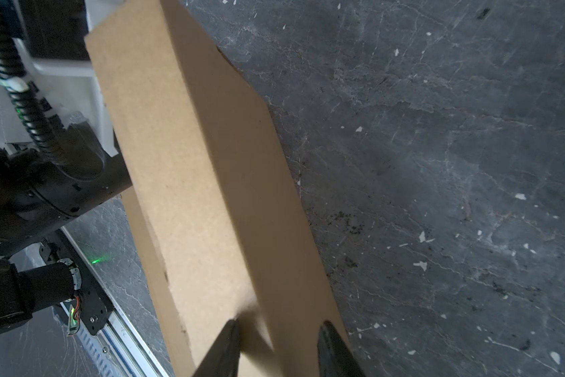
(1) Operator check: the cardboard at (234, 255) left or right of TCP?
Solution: Left, as far as I can tell.
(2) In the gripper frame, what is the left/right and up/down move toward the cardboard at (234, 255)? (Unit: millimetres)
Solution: Go 21 mm left and 27 mm up.
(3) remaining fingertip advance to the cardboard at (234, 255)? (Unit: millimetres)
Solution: I'd say 13 mm.
